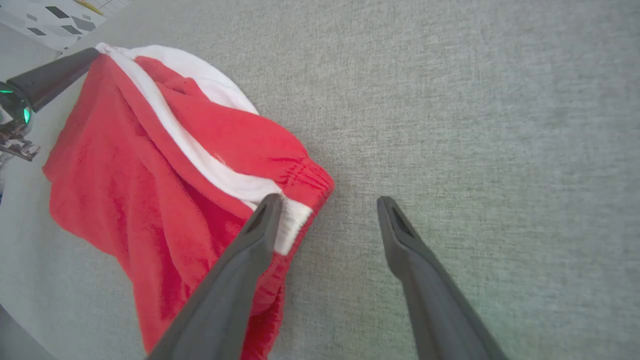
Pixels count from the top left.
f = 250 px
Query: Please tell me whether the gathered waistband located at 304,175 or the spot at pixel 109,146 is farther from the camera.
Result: spot at pixel 109,146
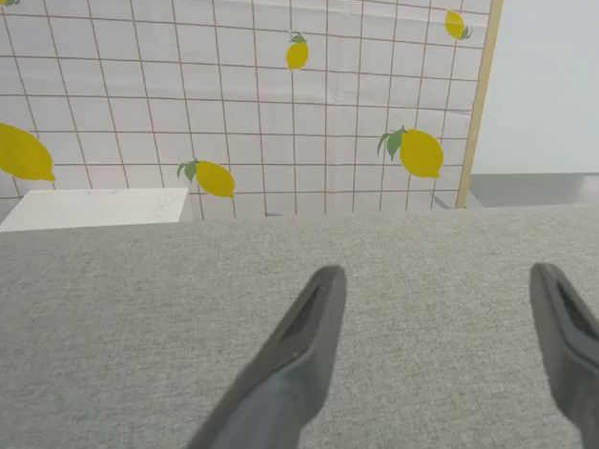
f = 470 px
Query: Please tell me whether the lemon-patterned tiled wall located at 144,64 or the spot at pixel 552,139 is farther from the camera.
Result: spot at pixel 552,139
